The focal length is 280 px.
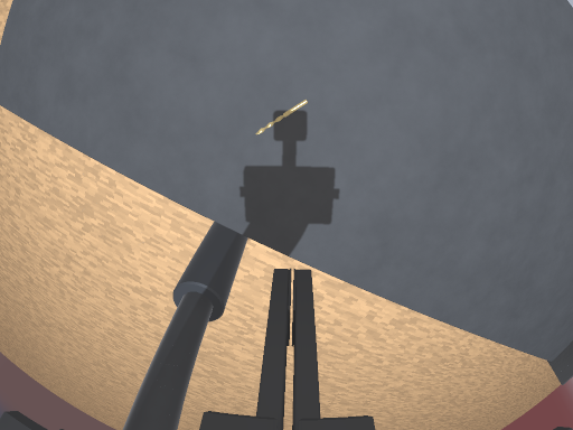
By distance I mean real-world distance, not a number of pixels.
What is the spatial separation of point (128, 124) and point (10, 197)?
168.4cm

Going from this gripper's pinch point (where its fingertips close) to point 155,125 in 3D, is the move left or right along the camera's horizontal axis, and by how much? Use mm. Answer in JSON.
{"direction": "left", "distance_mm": 174}

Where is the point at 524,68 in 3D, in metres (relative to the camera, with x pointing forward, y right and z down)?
(0.260, 0.336, -0.206)

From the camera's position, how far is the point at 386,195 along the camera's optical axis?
355 mm

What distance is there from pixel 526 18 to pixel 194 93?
48.1 cm

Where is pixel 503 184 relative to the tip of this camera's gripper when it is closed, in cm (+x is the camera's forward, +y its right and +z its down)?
(23.0, 32.3, -7.4)

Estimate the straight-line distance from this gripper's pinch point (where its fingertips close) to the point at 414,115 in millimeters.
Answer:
297

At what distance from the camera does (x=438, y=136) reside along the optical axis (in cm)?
31.7

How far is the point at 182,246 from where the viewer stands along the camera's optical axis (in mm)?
1188

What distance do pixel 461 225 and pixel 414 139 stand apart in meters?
0.158

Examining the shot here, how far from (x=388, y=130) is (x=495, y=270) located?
0.329 metres

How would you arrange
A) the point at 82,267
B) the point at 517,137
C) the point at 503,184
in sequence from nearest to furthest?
1. the point at 517,137
2. the point at 503,184
3. the point at 82,267

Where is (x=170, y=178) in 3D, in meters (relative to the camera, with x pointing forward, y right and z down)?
(0.360, -0.157, -0.049)

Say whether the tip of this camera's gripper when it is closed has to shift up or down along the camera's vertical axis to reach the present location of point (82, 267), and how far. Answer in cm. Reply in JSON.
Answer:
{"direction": "down", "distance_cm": 26.9}

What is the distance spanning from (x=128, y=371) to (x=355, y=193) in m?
2.292

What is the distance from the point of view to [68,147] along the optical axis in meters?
1.005

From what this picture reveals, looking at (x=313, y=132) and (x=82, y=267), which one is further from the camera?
(x=82, y=267)

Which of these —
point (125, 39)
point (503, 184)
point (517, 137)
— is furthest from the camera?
point (503, 184)

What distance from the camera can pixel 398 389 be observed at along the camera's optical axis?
1632 mm

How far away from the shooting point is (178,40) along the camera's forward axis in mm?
282

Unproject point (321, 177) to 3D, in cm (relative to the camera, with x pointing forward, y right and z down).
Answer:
(35.0, 4.4, -4.7)

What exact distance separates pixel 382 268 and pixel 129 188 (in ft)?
3.544

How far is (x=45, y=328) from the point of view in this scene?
1.670m

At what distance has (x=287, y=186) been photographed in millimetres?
357

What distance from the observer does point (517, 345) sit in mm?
499

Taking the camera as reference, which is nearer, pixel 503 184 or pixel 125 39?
pixel 125 39
